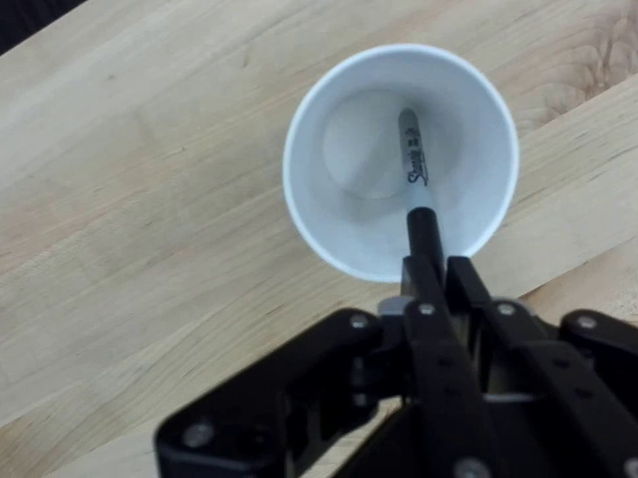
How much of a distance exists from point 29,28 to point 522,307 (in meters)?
1.41

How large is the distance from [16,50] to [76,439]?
0.25 m

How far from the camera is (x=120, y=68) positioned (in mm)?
300

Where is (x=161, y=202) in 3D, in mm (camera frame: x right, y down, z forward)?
(-97, -22, 309)

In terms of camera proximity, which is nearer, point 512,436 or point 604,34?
point 512,436

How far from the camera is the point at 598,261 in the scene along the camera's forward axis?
286 millimetres

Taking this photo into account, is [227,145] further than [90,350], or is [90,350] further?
[90,350]

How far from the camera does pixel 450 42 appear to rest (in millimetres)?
279

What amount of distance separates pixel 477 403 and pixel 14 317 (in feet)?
1.09

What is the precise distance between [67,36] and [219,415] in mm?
291

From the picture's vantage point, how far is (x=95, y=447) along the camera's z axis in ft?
1.10

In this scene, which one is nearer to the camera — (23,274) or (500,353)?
(500,353)

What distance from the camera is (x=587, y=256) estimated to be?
11.29 inches

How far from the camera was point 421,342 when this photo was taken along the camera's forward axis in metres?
0.10

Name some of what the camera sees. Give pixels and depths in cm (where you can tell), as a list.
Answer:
- brown paper cup (474,166)
- marker (414,159): 21.2 cm

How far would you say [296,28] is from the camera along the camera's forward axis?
0.29m

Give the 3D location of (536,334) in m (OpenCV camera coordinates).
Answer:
(0.052, 0.023, 0.113)

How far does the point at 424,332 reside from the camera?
0.373ft
